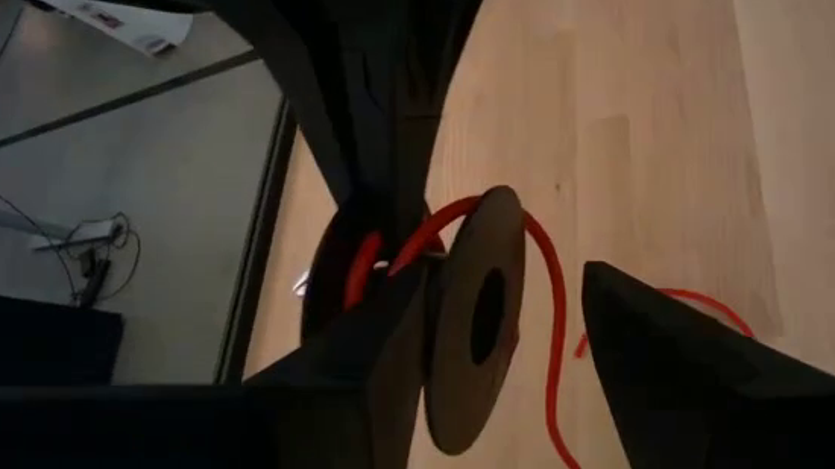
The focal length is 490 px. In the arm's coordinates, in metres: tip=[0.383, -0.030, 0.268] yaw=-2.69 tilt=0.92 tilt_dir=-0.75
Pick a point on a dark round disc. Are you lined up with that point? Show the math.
Dark round disc: pixel (472, 316)
Where the gripper would land, going straight down: (653, 400)
Error right in the picture ≈ -0.013 m
Error up in the picture ≈ -0.002 m
Picture right, in the arm's axes = (cos(yaw), sin(yaw)) = (cos(-2.69), sin(-2.69)) = (-0.900, -0.436)
Picture up, in the arm's axes = (-sin(yaw), cos(yaw)) = (0.436, -0.900)
Move = error right × picture right + error up × picture up = -0.013 × (-0.900, -0.436) + (-0.002) × (0.436, -0.900) = (0.011, 0.007) m
Target = tip + move = (0.383, -0.030) + (0.011, 0.007) = (0.394, -0.023) m
Length of the move = √(0.011² + 0.007²) = 0.013 m
Lined up (within 0.02 m)? 0.013 < 0.02, so yes
